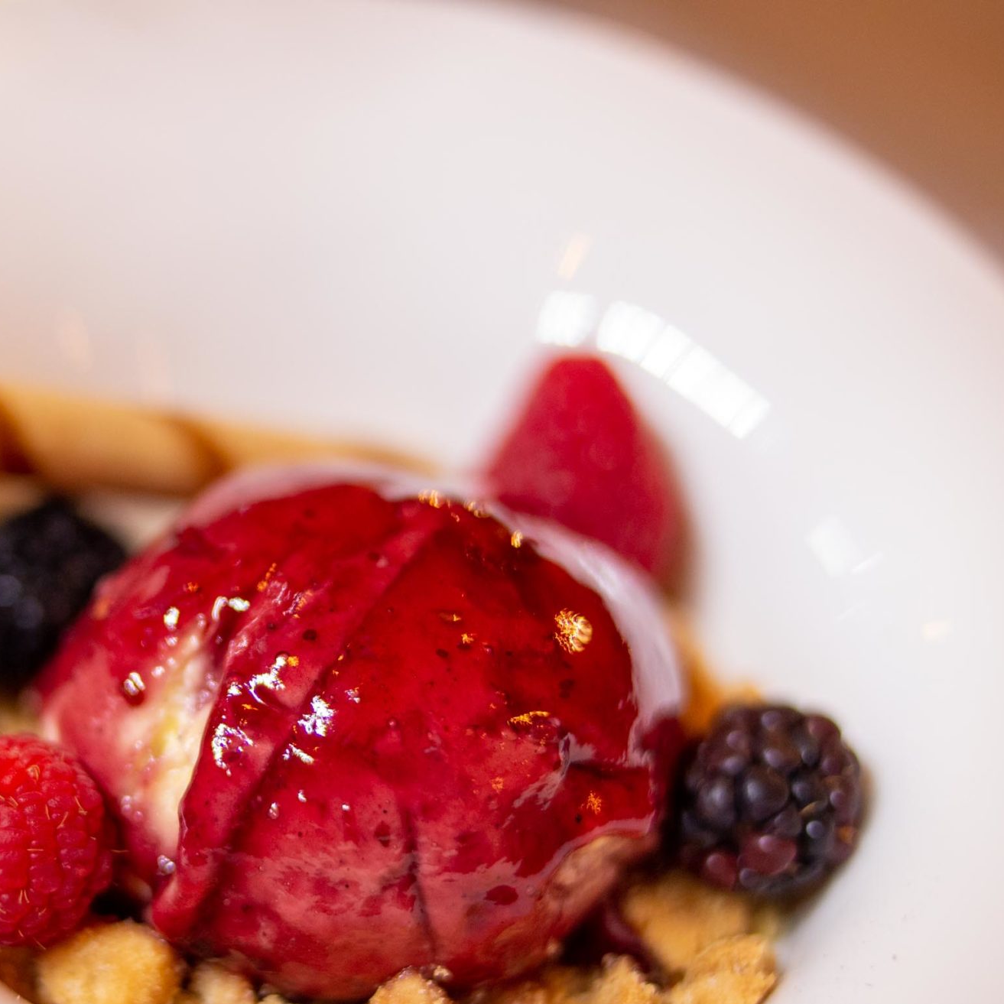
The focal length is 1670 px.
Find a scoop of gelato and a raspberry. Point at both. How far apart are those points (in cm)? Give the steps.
Scoop of gelato: pixel (372, 729), depth: about 15.1 cm
Raspberry: pixel (2, 842), depth: about 14.8 cm
Gap across the image: about 3.4 cm
Depth gap = 15.1 - 14.8 = 0.3 cm
Total distance = sqrt(gap across the image^2 + depth gap^2) = sqrt(3.4^2 + 0.3^2) = 3.4 cm
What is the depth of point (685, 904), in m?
0.17
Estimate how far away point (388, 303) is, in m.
0.21
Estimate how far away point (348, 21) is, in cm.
20.8
